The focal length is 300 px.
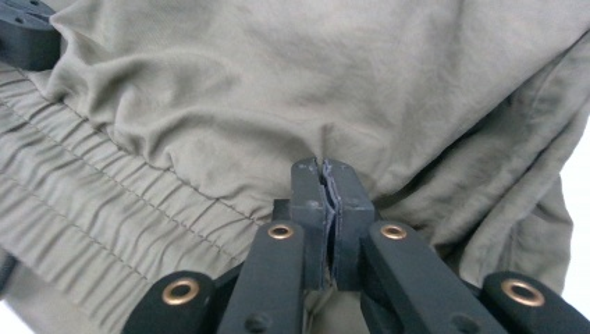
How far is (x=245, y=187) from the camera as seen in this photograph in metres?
0.135

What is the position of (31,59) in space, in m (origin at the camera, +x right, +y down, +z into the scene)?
(-0.157, -0.065, 0.179)

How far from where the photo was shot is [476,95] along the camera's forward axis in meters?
0.088

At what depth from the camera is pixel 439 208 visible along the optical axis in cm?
10.2

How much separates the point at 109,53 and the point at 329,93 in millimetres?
133

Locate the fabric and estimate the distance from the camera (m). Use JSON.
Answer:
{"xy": [313, 77], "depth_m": 0.127}

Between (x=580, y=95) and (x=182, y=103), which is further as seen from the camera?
(x=182, y=103)

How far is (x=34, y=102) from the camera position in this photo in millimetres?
180

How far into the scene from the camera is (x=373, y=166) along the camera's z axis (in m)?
0.114

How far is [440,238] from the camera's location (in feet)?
0.334

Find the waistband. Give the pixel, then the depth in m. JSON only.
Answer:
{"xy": [91, 209], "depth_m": 0.143}

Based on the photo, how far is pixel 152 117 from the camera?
16.4 cm

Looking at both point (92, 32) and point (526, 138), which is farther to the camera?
point (92, 32)

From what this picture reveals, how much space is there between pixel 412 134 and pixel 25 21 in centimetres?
22.4

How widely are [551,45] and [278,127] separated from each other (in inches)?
3.61

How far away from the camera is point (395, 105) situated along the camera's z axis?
0.108 m

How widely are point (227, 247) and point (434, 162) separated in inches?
3.40

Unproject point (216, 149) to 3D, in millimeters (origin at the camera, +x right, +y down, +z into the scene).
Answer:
(-38, -9, 147)
